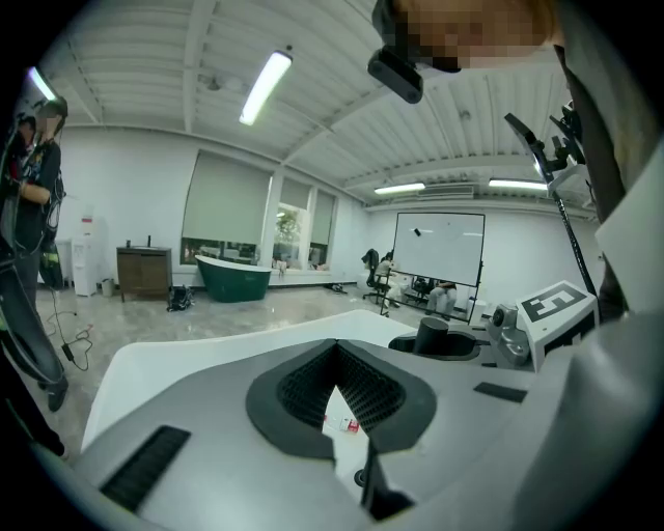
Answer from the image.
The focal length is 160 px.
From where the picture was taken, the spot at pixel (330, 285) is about 14 feet away.
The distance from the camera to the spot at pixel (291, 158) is 9 feet.
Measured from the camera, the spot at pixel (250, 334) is 2 feet away.
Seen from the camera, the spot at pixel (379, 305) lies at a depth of 11 feet.
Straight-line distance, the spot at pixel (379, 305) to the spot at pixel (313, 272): 6 feet.
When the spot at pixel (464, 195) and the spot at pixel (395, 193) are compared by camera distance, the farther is the spot at pixel (395, 193).
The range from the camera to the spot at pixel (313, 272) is 13 feet.
